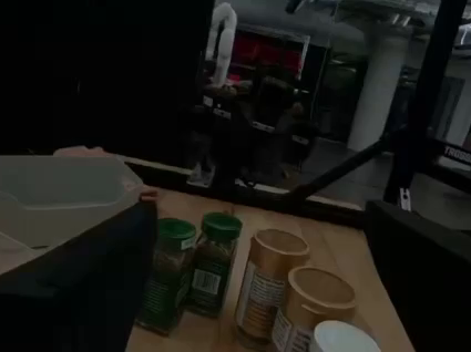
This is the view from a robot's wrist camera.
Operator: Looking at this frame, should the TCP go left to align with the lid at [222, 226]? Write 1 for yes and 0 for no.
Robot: 1
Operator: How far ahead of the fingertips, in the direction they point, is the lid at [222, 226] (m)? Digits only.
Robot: 0.235
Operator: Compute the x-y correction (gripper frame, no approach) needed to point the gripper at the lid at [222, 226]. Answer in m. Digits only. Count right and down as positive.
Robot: -0.022, 0.144
